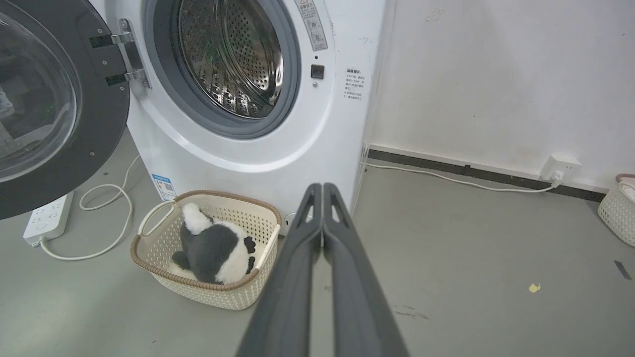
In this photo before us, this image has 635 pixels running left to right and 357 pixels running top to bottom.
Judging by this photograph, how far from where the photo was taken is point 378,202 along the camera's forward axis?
0.87 m

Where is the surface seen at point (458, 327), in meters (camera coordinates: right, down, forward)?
(0.322, 0.346, 0.538)

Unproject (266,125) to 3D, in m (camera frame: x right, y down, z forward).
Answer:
(-0.104, -0.105, 0.511)

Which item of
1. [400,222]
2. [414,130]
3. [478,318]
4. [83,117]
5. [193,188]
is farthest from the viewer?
[414,130]

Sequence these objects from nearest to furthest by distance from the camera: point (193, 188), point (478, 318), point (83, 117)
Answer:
point (83, 117), point (478, 318), point (193, 188)

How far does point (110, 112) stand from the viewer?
50.1cm

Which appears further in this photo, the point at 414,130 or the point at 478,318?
the point at 414,130

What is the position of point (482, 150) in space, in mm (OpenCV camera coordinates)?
(627, -93, 908)

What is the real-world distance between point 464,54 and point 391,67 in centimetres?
22.5

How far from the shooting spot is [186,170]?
64.7cm

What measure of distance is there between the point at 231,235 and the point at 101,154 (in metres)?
0.33

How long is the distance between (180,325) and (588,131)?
131.6 cm

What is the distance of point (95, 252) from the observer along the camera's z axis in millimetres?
659

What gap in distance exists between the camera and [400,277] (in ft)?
2.08

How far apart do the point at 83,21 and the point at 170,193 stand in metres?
0.47

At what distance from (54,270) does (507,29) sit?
4.686ft

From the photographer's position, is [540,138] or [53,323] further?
[540,138]

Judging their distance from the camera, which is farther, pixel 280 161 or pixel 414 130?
pixel 414 130

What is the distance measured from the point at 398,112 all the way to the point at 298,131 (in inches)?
22.45

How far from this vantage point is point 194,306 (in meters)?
0.56

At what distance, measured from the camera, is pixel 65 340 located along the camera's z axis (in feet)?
1.58

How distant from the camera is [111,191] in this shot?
0.86 m

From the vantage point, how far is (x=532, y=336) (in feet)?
1.71
